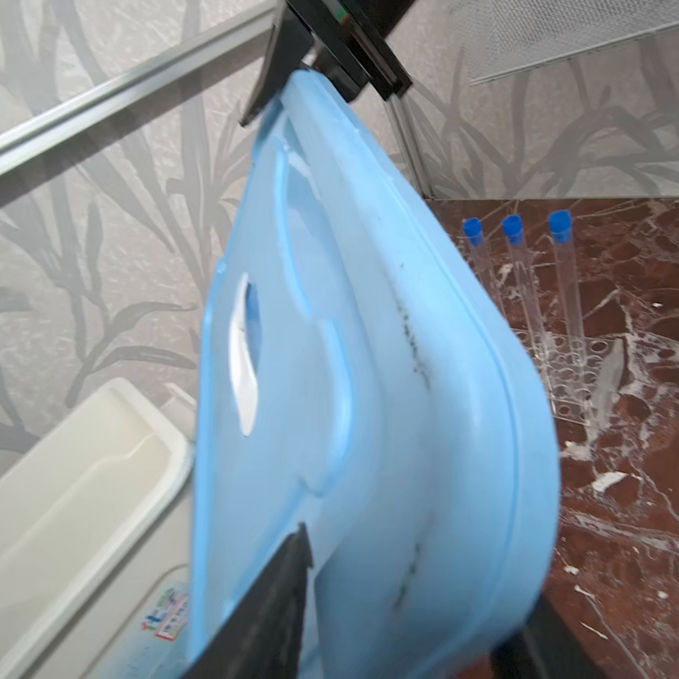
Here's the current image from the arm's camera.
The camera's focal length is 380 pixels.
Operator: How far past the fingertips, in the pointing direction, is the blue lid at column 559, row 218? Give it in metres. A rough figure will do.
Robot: 0.25
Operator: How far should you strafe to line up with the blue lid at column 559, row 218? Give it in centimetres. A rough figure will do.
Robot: 14 right
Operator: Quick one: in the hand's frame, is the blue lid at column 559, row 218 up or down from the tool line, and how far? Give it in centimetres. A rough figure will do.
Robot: 3 up
